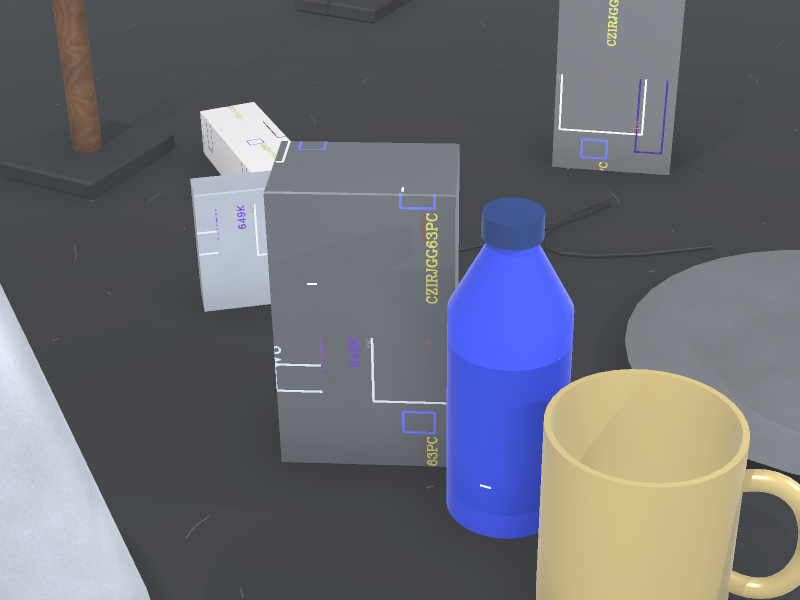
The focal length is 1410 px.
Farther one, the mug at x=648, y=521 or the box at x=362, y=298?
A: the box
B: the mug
A
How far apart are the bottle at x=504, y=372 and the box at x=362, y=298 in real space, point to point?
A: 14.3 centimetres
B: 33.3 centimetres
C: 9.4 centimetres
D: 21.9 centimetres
C
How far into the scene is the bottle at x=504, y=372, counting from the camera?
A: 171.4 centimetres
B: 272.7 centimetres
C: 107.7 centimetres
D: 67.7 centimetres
D
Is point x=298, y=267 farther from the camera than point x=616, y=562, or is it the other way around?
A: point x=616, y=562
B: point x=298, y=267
B
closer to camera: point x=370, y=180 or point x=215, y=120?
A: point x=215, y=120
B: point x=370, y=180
B
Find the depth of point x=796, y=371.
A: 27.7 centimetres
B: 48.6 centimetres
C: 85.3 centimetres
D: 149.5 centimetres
C
